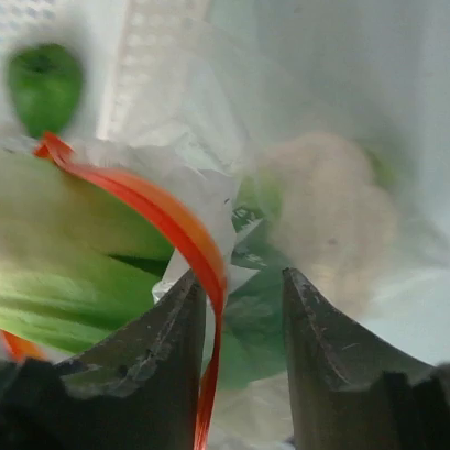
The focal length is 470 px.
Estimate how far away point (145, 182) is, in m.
0.150
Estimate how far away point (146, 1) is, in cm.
31.3
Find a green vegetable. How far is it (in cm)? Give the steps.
Position in the image: (44, 68)
Edges: (10, 98), (83, 81)
Size in the image = sqrt((83 - 10)**2 + (98 - 81)**2) = 75 px
Actual size ~ 7.3 cm
Depth = focal length * actual size / size in the image = 470 * 7.3 / 75 = 45.7 cm
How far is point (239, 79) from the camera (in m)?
0.365
